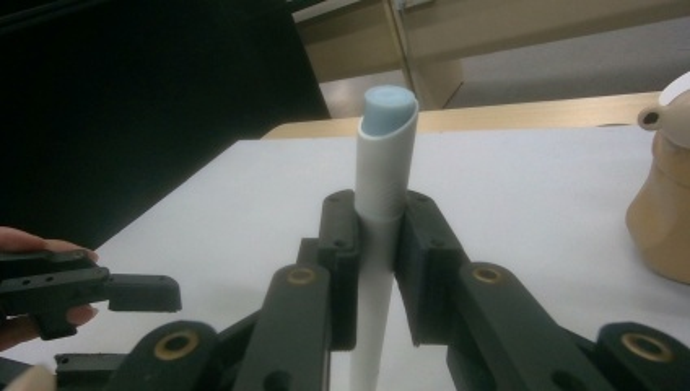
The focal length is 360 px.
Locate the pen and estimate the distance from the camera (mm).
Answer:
(388, 153), 79 mm

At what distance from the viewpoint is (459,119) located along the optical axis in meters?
0.443

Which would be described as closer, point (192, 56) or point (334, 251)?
point (334, 251)

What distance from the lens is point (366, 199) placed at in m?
0.087

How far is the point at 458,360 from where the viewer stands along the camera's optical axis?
73 mm

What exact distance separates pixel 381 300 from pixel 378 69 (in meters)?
1.829

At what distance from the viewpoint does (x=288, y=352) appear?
5.0cm

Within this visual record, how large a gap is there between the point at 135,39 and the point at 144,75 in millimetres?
104

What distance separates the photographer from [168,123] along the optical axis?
3.464 ft

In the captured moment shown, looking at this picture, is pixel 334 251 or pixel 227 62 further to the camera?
pixel 227 62

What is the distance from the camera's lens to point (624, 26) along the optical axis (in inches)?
48.84

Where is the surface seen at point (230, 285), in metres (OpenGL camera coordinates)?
(-0.102, -0.080, -0.315)

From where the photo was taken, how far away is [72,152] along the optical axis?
2.706 feet

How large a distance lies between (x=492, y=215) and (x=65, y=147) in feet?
3.099

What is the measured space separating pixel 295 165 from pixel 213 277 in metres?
0.189

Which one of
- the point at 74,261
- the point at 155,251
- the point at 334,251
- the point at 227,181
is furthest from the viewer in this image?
the point at 227,181

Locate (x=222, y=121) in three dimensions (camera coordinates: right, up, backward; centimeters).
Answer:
(-42.7, 25.9, -123.2)

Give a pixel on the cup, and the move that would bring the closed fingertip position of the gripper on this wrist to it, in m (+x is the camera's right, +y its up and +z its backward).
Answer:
[663, 220], offset (0.141, -0.005, -0.053)

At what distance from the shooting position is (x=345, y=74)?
1.919 meters
